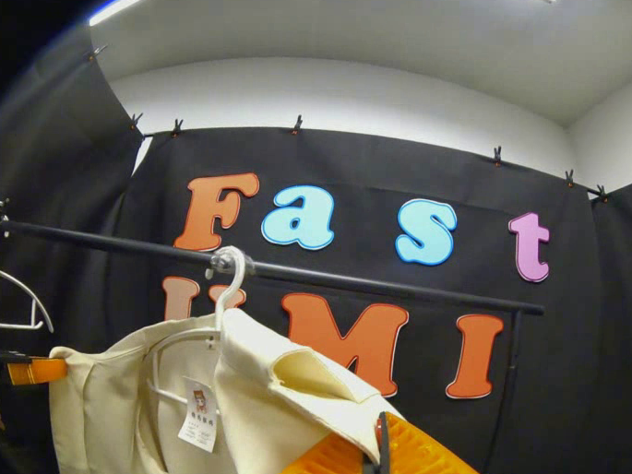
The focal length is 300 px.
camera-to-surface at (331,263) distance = 87.9 cm
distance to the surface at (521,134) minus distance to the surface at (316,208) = 48.9 cm
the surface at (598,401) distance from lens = 48.8 cm
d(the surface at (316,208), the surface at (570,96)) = 210.3 cm
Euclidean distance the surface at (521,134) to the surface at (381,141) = 114.9 cm
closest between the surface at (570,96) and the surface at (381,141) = The surface at (381,141)
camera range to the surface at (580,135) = 136.4 cm
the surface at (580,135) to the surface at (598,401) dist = 200.8 cm
